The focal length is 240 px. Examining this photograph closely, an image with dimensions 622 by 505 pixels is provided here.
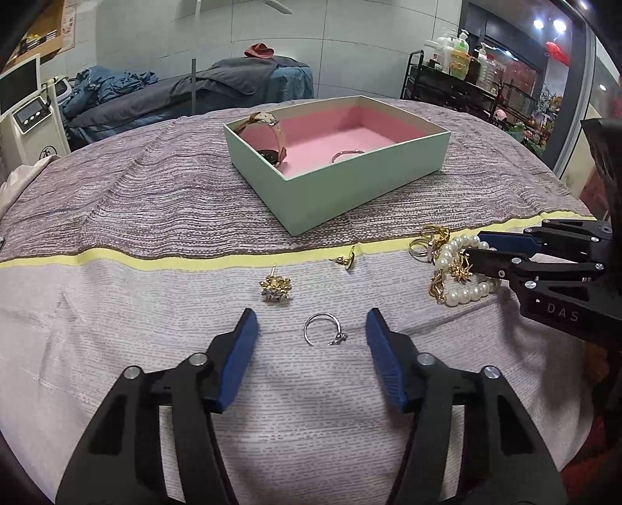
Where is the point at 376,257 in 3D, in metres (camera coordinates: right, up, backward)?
(0.045, -0.004, -0.159)

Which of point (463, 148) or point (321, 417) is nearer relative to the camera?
point (321, 417)

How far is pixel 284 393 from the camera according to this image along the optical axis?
94 millimetres

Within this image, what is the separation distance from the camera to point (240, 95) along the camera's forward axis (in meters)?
0.694

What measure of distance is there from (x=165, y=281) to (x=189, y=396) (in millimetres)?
103

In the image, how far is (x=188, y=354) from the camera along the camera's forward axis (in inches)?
4.06

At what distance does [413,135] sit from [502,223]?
0.482ft

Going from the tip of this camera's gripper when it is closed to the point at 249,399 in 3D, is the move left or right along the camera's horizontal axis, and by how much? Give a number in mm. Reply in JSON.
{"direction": "left", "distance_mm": 27}

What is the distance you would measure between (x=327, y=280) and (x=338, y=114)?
247 mm

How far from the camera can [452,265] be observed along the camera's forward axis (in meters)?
0.145

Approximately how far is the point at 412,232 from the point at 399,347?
11.3cm

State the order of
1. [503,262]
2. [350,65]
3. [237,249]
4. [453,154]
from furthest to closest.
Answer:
[350,65]
[453,154]
[237,249]
[503,262]

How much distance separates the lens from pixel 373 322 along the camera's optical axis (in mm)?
111

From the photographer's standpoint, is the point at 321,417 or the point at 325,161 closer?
the point at 321,417

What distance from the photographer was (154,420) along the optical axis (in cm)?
5.0

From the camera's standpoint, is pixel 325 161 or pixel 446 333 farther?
pixel 325 161

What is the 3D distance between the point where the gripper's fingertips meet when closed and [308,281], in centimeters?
2.2

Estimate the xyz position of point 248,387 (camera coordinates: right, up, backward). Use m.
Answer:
(-0.028, -0.063, -0.094)

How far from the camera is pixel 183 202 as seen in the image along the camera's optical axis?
19.1 centimetres

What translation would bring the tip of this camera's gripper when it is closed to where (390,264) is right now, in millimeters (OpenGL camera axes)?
(54, 25, -23)

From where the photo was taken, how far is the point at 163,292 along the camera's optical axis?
0.430 ft

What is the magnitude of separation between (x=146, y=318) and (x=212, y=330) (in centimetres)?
4.5

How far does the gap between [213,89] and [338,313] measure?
2.851 feet

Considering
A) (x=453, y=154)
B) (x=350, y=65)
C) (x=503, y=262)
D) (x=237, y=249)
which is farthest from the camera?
(x=350, y=65)

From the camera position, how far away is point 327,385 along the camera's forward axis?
9.8cm

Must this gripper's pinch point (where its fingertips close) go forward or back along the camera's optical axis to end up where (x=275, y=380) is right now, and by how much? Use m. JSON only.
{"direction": "back", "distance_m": 0.033}

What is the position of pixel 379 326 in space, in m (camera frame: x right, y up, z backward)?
(0.032, -0.035, -0.103)
